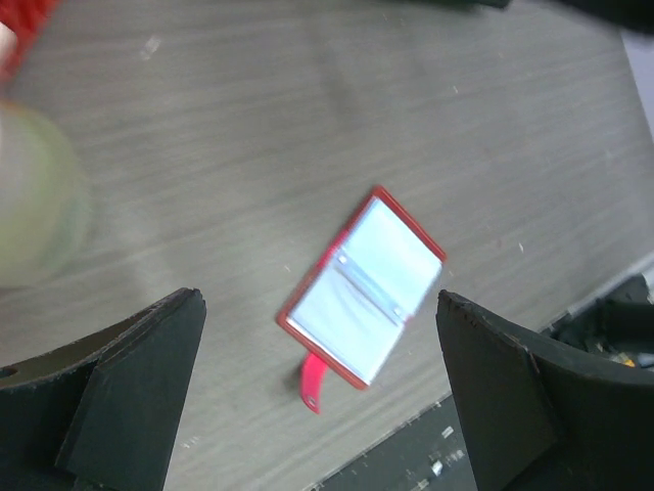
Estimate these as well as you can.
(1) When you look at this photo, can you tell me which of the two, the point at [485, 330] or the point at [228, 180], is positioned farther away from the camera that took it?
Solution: the point at [228, 180]
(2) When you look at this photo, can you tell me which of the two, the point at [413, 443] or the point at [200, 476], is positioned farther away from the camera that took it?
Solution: the point at [413, 443]
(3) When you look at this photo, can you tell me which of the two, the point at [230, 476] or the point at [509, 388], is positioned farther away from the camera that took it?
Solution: the point at [230, 476]
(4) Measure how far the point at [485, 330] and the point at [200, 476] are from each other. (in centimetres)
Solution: around 27.3cm
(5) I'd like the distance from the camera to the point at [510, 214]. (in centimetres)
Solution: around 45.7cm
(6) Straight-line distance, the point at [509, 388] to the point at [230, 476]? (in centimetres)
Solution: around 27.7cm
